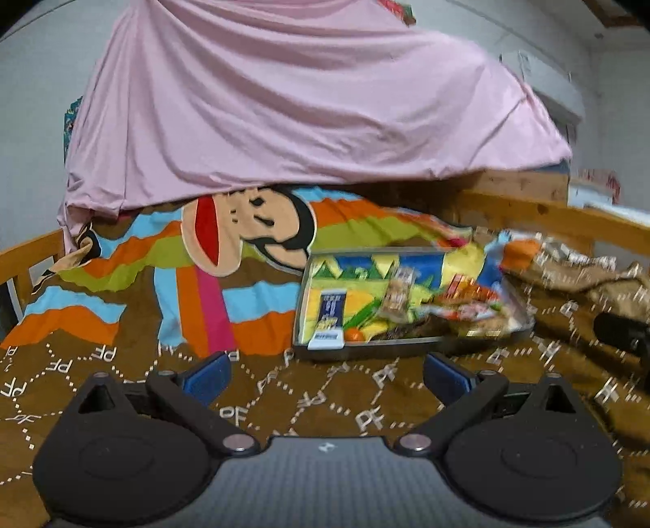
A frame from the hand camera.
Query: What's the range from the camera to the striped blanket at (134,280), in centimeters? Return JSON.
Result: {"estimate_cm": 45.8}
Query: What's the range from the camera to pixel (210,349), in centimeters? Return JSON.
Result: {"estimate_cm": 39.7}
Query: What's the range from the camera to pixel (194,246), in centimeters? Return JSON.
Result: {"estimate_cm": 53.8}
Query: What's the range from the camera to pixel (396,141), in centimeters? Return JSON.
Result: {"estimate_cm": 70.9}
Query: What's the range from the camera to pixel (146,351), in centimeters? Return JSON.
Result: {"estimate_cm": 32.7}
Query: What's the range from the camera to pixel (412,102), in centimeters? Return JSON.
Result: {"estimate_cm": 67.8}
